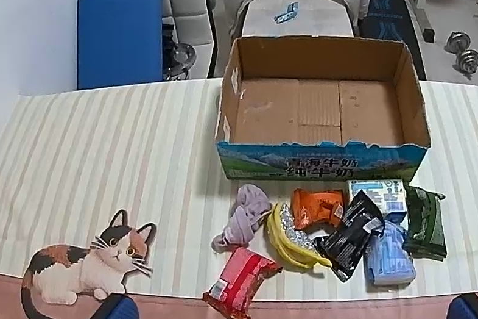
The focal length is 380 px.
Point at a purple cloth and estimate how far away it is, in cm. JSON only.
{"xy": [243, 219], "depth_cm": 56.4}
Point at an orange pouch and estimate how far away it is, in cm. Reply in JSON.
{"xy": [319, 205], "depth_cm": 57.6}
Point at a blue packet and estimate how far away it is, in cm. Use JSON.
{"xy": [388, 256], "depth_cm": 53.1}
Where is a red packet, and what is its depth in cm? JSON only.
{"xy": [242, 278], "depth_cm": 53.1}
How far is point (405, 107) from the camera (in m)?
0.664
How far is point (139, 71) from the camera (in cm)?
105.3
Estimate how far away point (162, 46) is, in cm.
117.7
